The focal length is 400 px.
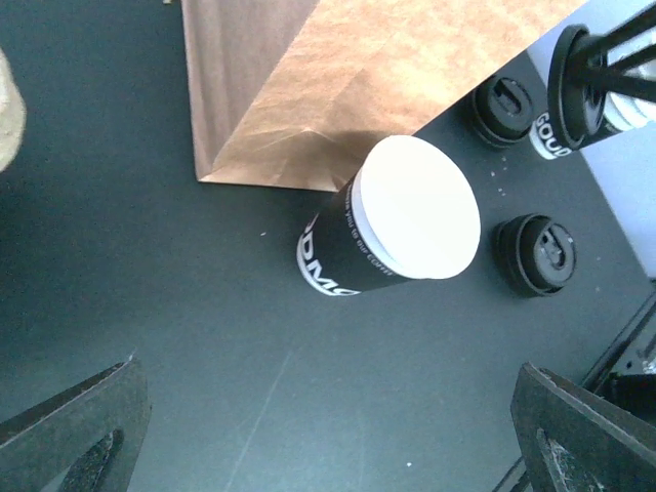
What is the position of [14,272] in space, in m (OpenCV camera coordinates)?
(-0.169, 0.013, 0.213)

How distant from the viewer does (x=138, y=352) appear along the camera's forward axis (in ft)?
0.759

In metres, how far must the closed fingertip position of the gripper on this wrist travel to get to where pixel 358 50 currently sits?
0.172

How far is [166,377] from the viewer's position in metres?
0.234

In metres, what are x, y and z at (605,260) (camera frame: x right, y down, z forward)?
(0.385, 0.017, 0.556)

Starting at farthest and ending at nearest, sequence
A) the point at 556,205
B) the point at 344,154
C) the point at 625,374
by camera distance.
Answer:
the point at 556,205 → the point at 625,374 → the point at 344,154

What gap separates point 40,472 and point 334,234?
0.197 meters

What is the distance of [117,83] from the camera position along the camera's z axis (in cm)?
27.4

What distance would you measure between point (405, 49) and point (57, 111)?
0.703ft

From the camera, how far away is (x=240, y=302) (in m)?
0.271

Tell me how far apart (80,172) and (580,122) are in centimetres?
34.4

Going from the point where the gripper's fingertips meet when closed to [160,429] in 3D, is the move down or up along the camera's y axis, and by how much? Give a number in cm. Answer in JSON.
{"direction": "down", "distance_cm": 6.9}

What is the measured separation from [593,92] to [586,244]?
313 millimetres

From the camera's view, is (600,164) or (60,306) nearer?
(60,306)

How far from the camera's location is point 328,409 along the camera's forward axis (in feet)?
0.920

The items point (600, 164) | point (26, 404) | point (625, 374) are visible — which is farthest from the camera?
point (600, 164)

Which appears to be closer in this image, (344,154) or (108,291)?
(108,291)

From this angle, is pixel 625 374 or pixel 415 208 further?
pixel 625 374

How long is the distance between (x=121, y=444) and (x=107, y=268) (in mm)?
178

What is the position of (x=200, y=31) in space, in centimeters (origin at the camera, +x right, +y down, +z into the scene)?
(-9.1, -15.3, 28.0)

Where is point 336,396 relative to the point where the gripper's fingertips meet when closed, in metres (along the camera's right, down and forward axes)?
(0.004, 0.072, 0.191)

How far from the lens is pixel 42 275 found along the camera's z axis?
219mm

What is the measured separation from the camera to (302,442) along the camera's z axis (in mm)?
264

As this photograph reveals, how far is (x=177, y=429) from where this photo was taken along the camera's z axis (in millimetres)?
229

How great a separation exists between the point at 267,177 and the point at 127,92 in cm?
11.1

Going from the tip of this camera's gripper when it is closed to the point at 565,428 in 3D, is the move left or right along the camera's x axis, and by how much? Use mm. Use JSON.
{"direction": "right", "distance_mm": 44}

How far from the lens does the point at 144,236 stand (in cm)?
25.3
